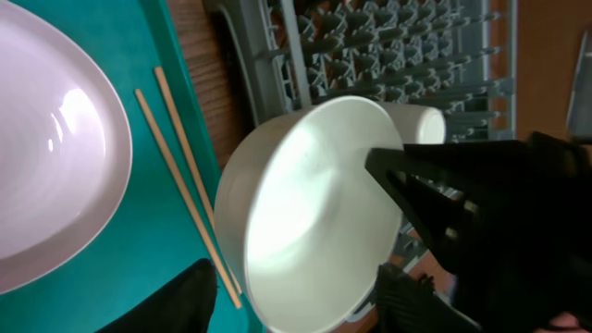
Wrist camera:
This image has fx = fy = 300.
Distance, the spot at (129, 58) to the spot at (289, 48)? Report lengths in meters.
About 0.127 m apart.

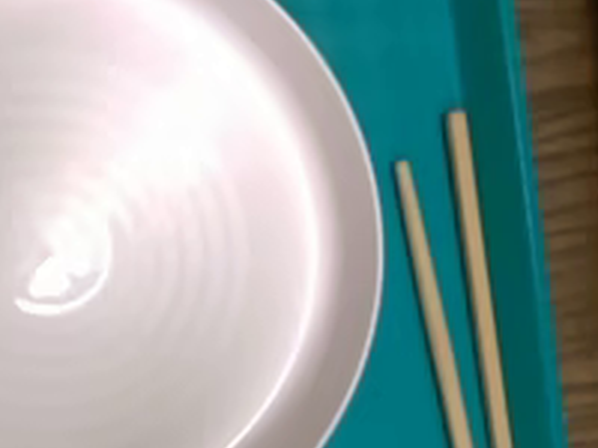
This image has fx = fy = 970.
Distance, the spot at (482, 291) to the spot at (351, 434)? Report lengths in meters.
About 0.064 m apart.

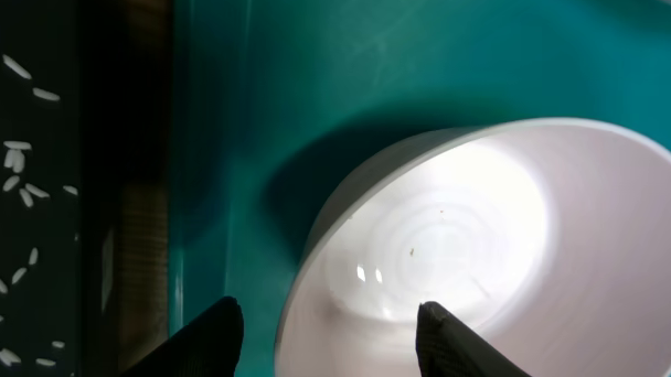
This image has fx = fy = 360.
Distance, the spot at (77, 208) to the spot at (212, 264)? Report lengths in meters.
About 0.045 m apart.

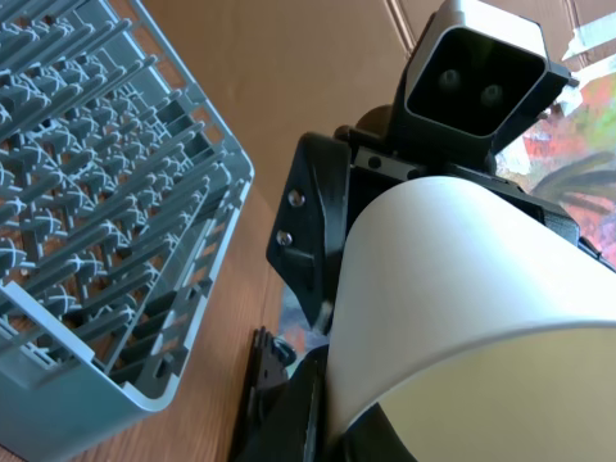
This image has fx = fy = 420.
Distance, the spot at (256, 372) to the spot at (188, 279)? Report lengths in meters.
About 0.197 m apart.

